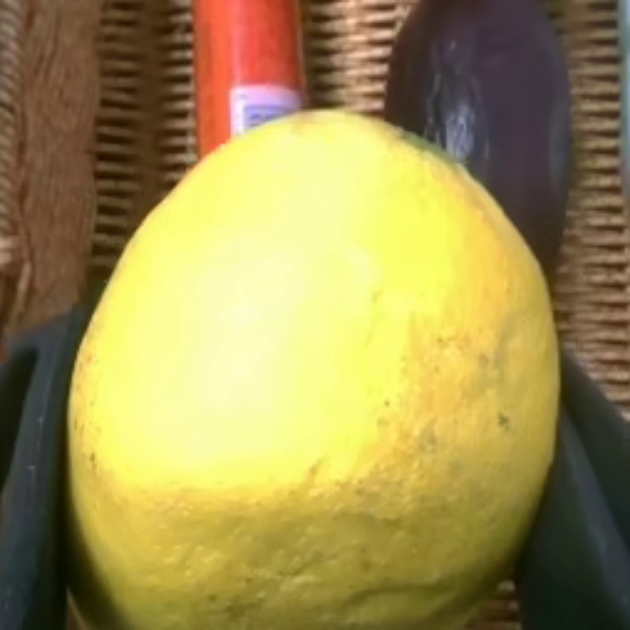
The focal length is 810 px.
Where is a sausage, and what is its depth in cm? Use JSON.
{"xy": [246, 26], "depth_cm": 20.0}
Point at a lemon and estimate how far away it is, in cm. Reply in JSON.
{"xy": [298, 410], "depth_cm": 8.5}
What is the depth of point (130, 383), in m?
0.094
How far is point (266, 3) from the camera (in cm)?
20.2
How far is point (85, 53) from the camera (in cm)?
21.0
